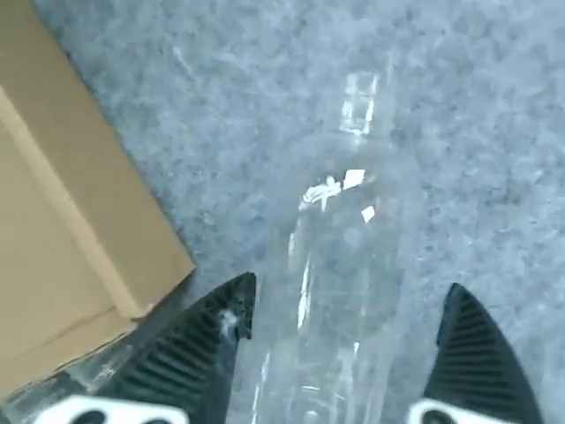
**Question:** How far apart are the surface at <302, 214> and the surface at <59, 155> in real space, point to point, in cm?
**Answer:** 7.2

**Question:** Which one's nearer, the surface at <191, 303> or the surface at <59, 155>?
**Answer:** surface at <59, 155>

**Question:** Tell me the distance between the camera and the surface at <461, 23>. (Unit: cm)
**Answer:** 11.3

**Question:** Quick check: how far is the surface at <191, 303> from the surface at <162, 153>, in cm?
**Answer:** 5.5

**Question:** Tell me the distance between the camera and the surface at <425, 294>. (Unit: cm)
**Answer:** 13.3

